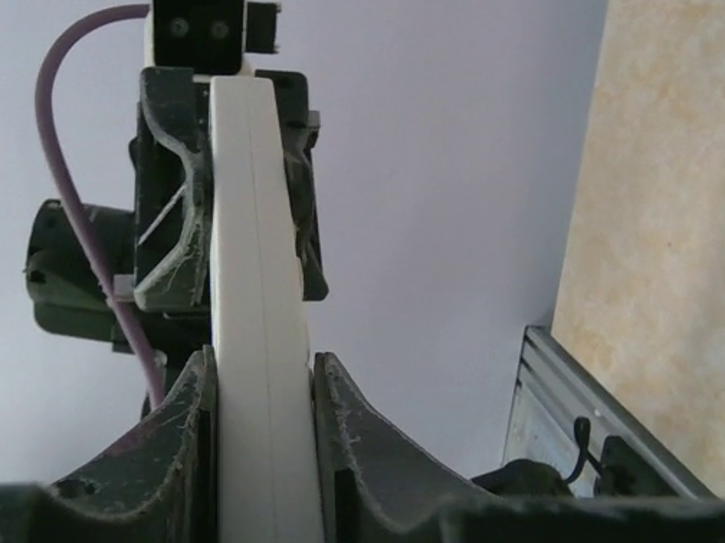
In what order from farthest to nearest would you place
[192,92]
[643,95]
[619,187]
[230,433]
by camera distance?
[619,187] > [643,95] > [192,92] > [230,433]

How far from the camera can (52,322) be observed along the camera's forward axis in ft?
1.04

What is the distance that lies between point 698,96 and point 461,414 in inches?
18.08

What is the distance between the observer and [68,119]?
0.62 metres

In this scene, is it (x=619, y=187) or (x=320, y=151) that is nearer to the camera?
(x=619, y=187)

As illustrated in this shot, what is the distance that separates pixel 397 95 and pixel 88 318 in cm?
44.6

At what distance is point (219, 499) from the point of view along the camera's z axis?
6.9cm

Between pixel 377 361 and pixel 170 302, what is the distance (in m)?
0.56

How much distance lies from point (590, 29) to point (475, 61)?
121 millimetres

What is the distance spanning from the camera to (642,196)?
553mm

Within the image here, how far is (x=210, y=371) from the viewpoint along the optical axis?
4.85 inches

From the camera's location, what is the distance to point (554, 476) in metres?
0.48

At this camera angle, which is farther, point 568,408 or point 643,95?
point 568,408

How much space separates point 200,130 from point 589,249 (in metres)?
0.51

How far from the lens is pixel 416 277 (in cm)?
73.6

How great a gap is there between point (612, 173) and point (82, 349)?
599 mm

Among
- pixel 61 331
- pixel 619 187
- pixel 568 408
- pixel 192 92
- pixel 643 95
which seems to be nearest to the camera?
pixel 192 92

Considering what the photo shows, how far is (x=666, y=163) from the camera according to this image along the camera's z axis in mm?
523

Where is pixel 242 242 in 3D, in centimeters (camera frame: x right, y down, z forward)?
(-2.8, -0.7, 14.4)

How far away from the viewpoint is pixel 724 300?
45.7 centimetres

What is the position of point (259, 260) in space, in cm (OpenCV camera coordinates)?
(-2.4, -0.2, 14.2)

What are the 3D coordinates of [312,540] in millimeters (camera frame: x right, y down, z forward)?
(-9, 46, 105)

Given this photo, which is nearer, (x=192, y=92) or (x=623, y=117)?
(x=192, y=92)
